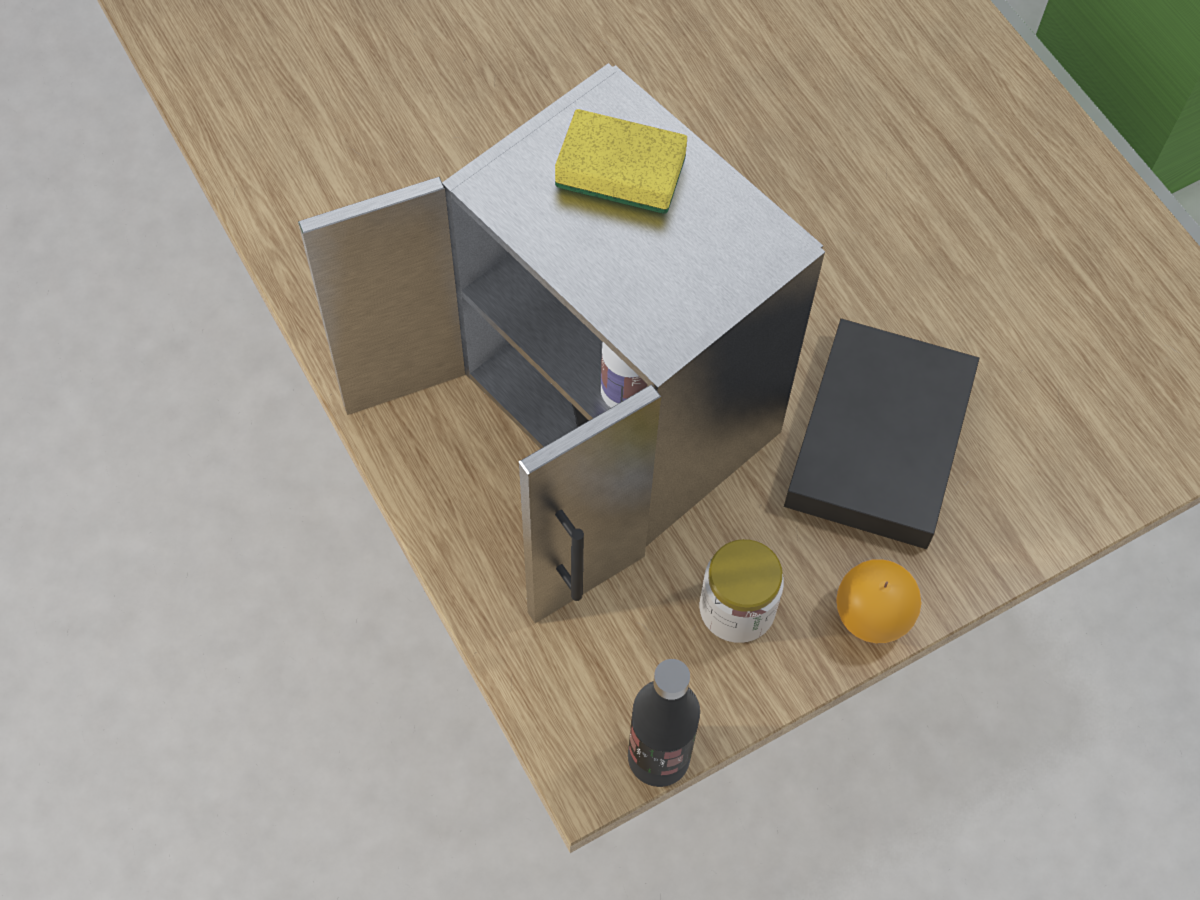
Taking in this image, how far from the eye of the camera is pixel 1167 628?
269.4 cm

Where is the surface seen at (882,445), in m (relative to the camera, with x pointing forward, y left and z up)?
(1.740, -0.288, 0.005)

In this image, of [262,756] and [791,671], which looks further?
[262,756]

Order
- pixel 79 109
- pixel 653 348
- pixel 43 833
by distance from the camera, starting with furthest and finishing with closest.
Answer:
1. pixel 79 109
2. pixel 43 833
3. pixel 653 348

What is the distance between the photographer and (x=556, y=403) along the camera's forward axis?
5.863 feet

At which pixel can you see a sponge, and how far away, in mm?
(620, 161), 1487 mm

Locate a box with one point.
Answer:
[883,434]

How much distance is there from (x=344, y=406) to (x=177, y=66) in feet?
1.67

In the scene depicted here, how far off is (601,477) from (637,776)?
1.038ft

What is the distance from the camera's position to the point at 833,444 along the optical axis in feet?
5.71

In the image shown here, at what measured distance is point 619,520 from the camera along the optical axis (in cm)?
159.4

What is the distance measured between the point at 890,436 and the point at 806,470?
0.10 metres

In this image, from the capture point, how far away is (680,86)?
78.44 inches

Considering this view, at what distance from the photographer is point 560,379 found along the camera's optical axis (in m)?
1.61

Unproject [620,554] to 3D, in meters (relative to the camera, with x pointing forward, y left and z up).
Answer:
(1.672, -0.020, -0.102)

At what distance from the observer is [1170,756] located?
2600mm

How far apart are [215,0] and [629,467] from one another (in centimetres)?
91.0

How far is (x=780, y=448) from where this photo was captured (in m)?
1.78

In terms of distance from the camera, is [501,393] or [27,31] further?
[27,31]
